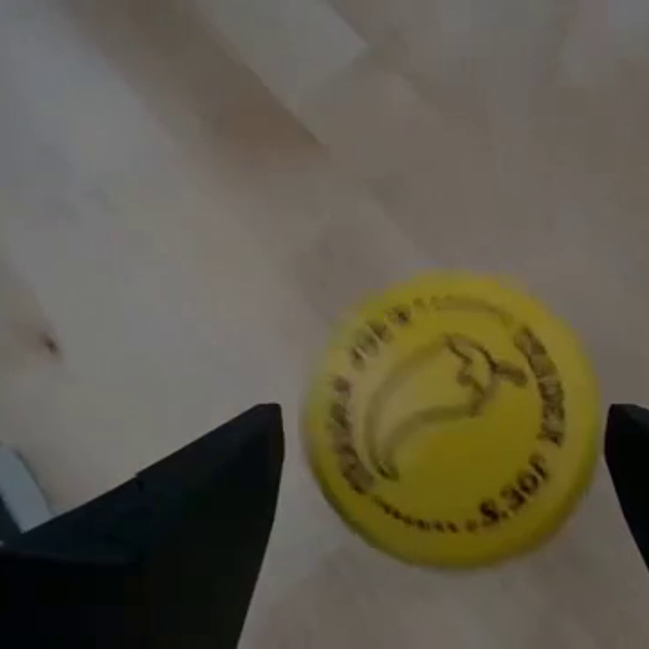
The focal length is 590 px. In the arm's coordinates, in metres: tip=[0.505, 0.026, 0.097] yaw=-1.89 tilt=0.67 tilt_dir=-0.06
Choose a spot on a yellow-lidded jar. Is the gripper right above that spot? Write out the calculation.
Yellow-lidded jar: pixel (455, 419)
Where the gripper would land: (446, 428)
Offset right in the image ≈ 0.003 m
Offset up in the image ≈ -0.001 m
Image right, in the arm's axes = (cos(yaw), sin(yaw)) = (cos(-1.89), sin(-1.89)) = (-0.314, -0.949)
Image up, in the arm's axes = (-sin(yaw), cos(yaw)) = (0.949, -0.314)
Move = offset right × image right + offset up × image up = 0.003 × (-0.314, -0.949) + (-0.001) × (0.949, -0.314) = (-0.002, -0.003) m
Target = tip + move = (0.505, 0.026) + (-0.002, -0.003) = (0.503, 0.023) m
Length of the move = √((-0.002)² + (-0.003)²) = 0.004 m
Lined up (within 0.02 m)? 0.004 < 0.02, so yes
